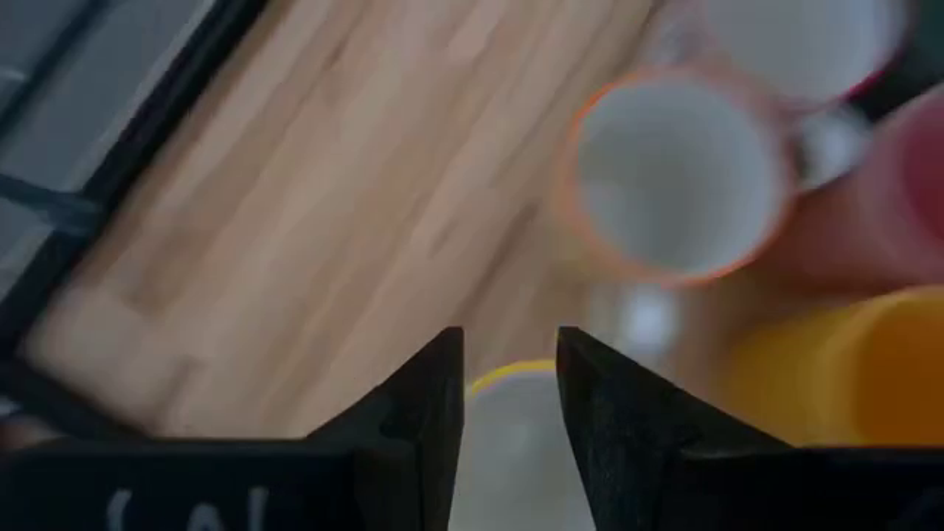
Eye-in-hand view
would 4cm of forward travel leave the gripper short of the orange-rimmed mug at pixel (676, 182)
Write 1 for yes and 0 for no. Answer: 1
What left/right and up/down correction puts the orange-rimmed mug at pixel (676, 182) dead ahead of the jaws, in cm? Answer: right by 6.8 and up by 2.4
